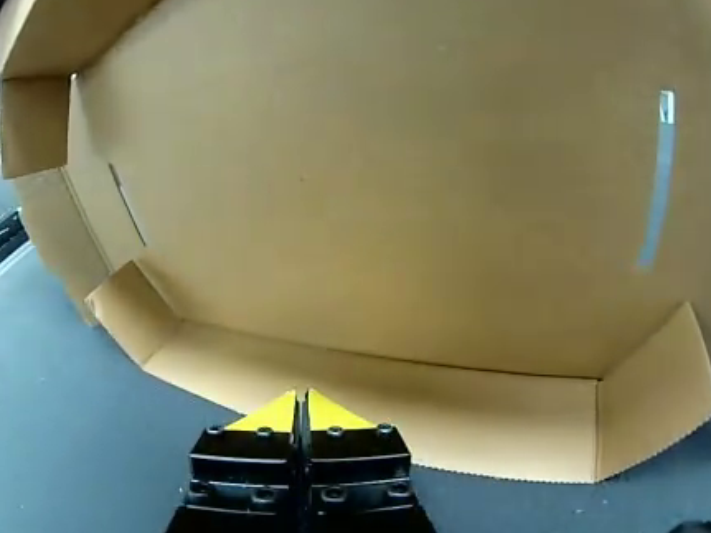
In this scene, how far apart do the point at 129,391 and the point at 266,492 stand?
0.100 m

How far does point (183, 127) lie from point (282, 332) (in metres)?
0.087

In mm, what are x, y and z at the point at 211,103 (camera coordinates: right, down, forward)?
(-41, -49, 89)

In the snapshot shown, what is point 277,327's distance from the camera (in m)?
0.136

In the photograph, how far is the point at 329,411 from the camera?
0.095m

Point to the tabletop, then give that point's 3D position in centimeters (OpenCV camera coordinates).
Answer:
(38, 439), at (-14.9, 8.6, 9.9)

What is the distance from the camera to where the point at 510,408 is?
0.095 metres

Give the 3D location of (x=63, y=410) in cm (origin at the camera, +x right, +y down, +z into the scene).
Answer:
(-14.2, 7.3, 11.6)

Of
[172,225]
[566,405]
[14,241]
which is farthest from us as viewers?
[14,241]

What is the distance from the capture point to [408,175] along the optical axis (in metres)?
0.084

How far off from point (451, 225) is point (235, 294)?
0.089m

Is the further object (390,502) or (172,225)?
(172,225)

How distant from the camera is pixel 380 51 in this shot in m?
0.068

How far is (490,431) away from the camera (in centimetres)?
9.1

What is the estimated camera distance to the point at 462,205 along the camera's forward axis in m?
0.083

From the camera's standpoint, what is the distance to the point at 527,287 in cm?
8.8

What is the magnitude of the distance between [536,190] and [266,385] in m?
0.109

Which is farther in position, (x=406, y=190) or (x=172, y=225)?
(x=172, y=225)
